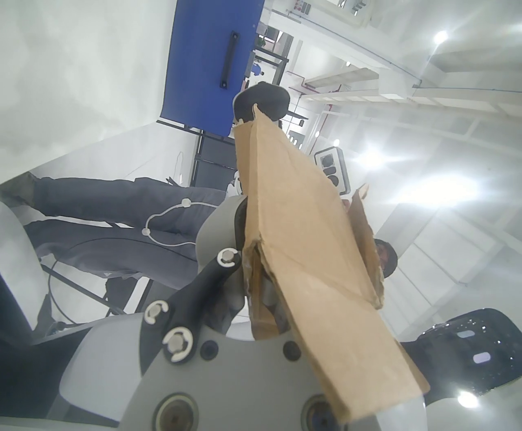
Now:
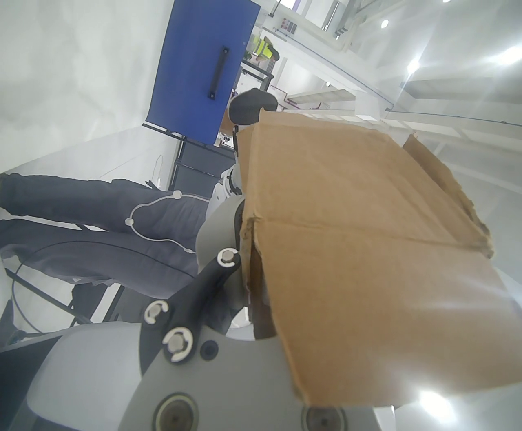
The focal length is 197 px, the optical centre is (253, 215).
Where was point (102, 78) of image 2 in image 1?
[112, 76]
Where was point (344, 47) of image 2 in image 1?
[363, 22]
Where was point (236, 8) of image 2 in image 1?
out of view
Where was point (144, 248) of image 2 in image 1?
[167, 242]
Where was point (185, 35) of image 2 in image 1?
[192, 25]
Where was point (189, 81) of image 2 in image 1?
[200, 72]
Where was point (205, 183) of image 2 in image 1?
[225, 176]
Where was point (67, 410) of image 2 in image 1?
[97, 399]
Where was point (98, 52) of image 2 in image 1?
[104, 50]
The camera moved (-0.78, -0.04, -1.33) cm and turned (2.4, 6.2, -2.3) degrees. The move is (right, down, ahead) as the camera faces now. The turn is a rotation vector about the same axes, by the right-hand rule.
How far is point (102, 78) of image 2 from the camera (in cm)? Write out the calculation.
Same point in image 1: (112, 76)
Lens distortion: too large to triangulate
Depth ≈ 27.8 cm
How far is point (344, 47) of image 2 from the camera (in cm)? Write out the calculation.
Same point in image 1: (363, 22)
Lens distortion: too large to triangulate
Depth ≈ 458.7 cm
